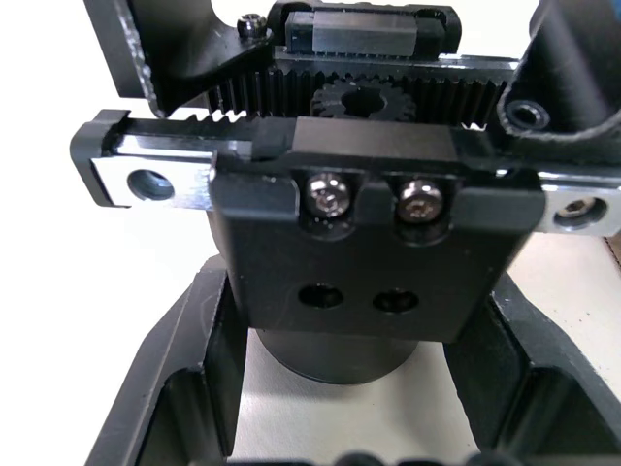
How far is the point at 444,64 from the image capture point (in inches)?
2.64

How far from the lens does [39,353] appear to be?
0.312ft

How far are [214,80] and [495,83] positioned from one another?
0.149ft

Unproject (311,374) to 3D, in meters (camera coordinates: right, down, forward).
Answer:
(0.001, 0.034, 0.091)

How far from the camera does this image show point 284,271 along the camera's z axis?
5.4 cm

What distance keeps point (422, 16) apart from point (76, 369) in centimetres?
11.1

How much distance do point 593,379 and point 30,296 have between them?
0.130 m

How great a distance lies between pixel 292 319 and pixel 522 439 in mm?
43

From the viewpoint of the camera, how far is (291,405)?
0.090m

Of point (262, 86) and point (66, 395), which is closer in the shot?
point (262, 86)

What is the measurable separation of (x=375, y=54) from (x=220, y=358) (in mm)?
61

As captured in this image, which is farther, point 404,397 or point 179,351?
point 404,397

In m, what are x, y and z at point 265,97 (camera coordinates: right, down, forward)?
(-0.008, -0.024, 0.069)

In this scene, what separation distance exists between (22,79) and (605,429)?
0.808 ft

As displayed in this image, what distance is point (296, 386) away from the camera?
3.67 inches

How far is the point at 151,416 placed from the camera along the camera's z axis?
0.173 ft

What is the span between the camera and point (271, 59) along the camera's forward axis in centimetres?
6.6

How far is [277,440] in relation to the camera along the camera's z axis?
0.085 meters

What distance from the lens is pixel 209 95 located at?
67 millimetres

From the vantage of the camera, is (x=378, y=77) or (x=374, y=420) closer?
(x=378, y=77)

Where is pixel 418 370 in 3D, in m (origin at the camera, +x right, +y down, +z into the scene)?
(0.028, 0.035, 0.097)
